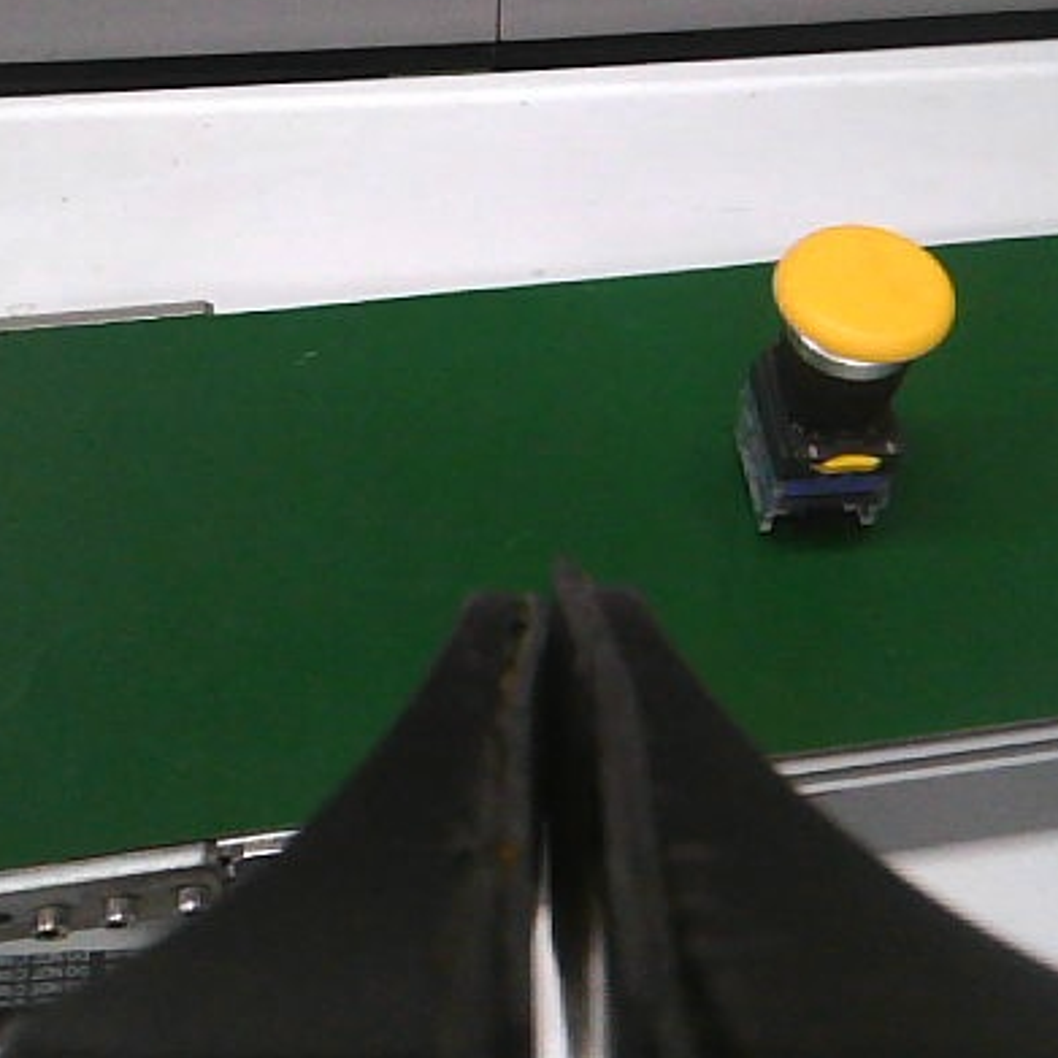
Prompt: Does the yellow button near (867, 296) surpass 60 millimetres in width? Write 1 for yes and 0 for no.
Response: 0

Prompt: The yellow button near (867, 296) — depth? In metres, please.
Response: Approximately 0.290 metres.

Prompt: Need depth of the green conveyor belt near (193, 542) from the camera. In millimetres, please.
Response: Approximately 324 millimetres.

